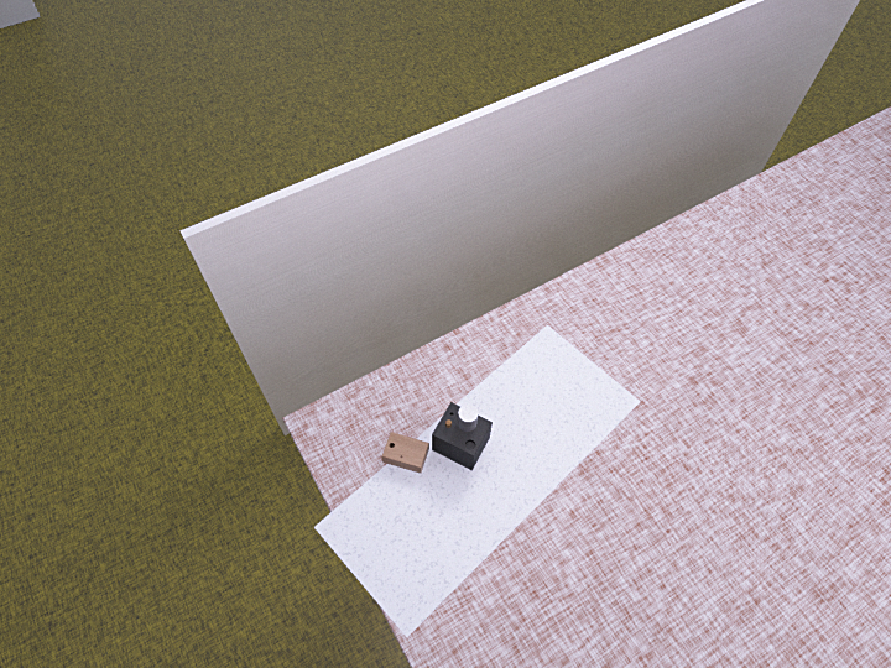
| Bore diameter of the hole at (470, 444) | 0.018 m |
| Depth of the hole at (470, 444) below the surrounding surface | 0.008 m |
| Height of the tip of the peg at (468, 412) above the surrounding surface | 0.042 m |
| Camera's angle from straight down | 32 deg |
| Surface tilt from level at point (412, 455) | 0 deg |
